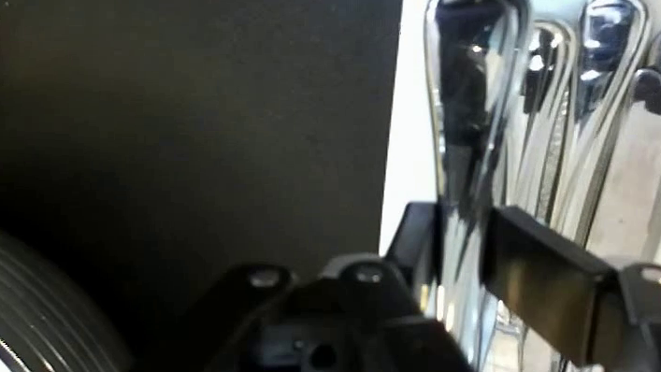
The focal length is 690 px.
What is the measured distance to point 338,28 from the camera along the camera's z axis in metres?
0.261

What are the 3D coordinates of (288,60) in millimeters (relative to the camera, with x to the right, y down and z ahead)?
(-17, -50, 274)

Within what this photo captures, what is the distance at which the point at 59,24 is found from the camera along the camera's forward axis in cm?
31.2

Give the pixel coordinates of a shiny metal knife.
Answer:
(476, 63)

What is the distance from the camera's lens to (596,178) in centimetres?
23.4

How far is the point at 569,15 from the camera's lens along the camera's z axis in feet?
0.724

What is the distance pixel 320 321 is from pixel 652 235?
0.165 meters

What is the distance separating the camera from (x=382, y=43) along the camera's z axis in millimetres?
257

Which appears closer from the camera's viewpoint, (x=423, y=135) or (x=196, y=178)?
(x=423, y=135)

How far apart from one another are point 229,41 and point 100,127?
84 mm

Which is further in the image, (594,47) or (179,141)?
(179,141)

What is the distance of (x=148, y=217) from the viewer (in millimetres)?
330

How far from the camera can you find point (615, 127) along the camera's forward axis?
0.226m

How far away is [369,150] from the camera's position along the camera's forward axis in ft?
0.897

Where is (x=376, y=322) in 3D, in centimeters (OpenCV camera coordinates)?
(0.7, 2.2, 11.1)

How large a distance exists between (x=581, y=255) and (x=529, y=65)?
0.115m

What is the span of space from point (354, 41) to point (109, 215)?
0.158m

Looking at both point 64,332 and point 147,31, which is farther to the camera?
point 64,332
